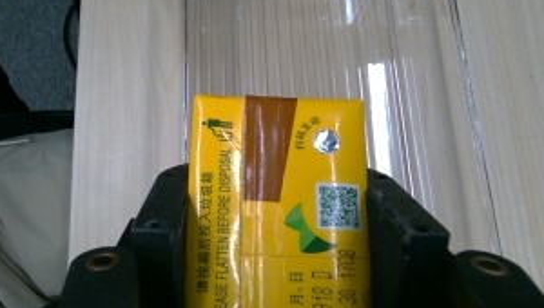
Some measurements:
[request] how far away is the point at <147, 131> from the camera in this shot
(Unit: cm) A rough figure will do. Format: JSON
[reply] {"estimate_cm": 28}
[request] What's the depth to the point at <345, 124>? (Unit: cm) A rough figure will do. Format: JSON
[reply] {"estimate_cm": 8}
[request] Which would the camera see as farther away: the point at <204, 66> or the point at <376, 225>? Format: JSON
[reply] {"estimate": "point at <204, 66>"}
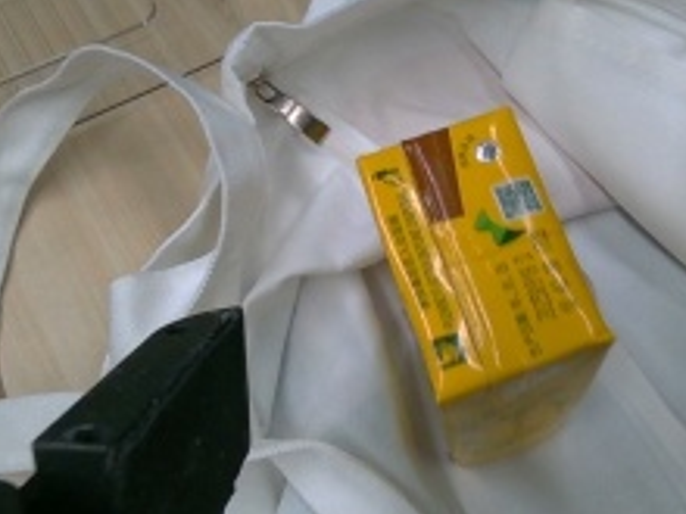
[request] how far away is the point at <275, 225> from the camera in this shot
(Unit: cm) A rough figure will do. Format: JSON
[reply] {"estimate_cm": 25}
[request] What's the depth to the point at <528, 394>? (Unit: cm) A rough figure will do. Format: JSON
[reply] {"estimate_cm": 15}
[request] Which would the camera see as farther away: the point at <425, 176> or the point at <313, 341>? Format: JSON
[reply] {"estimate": "point at <313, 341>"}
